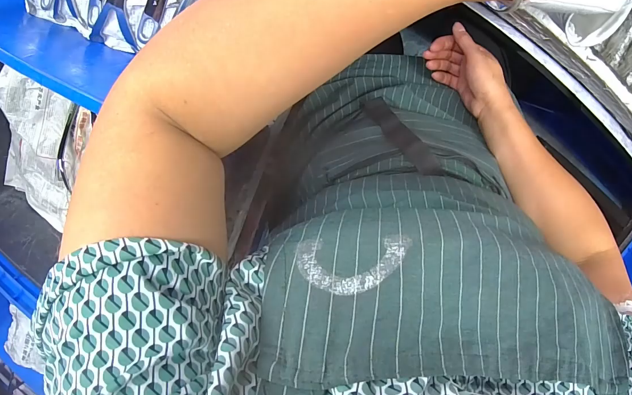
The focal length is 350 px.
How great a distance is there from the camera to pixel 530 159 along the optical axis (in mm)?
316

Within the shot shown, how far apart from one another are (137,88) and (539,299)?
238mm

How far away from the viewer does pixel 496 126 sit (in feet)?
1.13

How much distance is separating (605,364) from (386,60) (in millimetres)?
448

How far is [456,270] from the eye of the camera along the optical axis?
0.17 m

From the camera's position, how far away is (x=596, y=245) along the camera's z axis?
0.26 metres

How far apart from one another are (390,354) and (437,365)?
0.02 meters

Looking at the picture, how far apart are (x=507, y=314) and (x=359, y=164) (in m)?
0.23

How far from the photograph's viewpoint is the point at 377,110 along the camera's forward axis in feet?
1.33

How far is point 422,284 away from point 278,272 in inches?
2.94

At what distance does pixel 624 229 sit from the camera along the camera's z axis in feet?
1.58

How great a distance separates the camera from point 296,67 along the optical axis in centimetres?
16.4

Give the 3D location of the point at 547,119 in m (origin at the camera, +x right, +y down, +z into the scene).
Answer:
(0.674, -0.257, 0.864)

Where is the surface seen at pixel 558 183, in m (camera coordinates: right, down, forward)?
(0.244, -0.021, 0.295)

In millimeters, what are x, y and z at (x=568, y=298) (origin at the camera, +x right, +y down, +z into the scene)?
(140, 54, 153)

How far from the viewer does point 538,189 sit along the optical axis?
30.9 centimetres

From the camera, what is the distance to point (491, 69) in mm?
339
